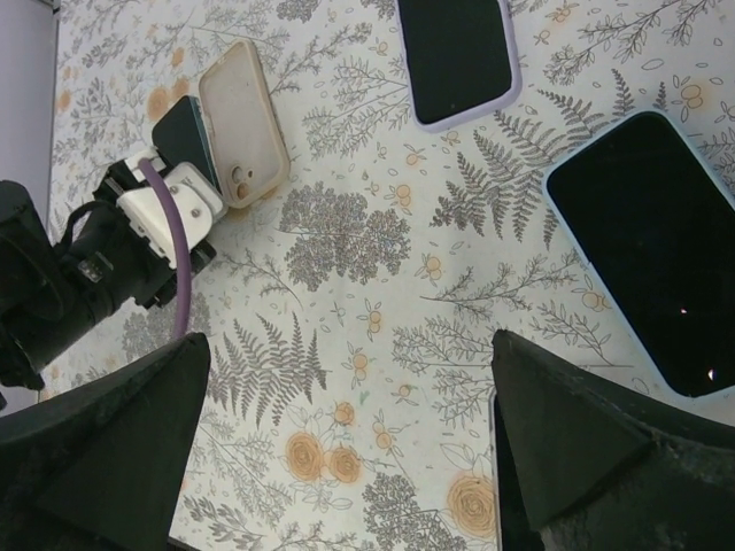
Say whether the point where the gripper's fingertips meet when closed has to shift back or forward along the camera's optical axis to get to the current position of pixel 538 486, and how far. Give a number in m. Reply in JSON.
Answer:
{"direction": "back", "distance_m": 0.035}

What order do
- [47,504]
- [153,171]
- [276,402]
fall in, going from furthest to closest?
[276,402], [153,171], [47,504]

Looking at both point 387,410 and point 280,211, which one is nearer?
point 387,410

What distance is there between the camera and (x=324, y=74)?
1.371 ft

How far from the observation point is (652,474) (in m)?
0.071

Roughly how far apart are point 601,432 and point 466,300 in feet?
0.838

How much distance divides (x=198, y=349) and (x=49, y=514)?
69 millimetres

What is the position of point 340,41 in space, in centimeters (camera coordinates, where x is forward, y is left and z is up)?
(41.1, 2.3, 19.3)

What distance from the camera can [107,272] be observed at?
33.7cm

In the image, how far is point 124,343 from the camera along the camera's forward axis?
55.6 centimetres

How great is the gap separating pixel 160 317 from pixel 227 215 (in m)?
0.143

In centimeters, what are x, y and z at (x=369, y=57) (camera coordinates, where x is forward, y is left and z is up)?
(39.4, -0.1, 17.2)

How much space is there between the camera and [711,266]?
0.842 feet

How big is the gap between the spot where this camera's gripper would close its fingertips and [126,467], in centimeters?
7.1

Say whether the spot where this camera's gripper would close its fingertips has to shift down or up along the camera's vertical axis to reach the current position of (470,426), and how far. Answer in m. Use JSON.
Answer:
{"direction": "down", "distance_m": 0.081}

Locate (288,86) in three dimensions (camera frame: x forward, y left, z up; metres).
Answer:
(0.439, 0.070, 0.167)

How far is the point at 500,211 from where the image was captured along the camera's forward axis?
330 mm

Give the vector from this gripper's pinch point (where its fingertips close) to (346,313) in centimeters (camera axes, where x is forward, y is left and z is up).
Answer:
(24.2, 1.1, -1.0)

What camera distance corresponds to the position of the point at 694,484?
0.204ft

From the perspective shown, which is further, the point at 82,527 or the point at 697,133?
the point at 697,133

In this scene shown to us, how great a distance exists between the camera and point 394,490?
0.359 m

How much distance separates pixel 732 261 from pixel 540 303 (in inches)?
3.92

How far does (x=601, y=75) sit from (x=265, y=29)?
30.3 centimetres

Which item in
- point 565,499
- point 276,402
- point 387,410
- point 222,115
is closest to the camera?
point 565,499

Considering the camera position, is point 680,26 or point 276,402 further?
point 276,402

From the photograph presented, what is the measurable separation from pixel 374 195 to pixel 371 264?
0.174 feet

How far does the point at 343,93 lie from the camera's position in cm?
40.6
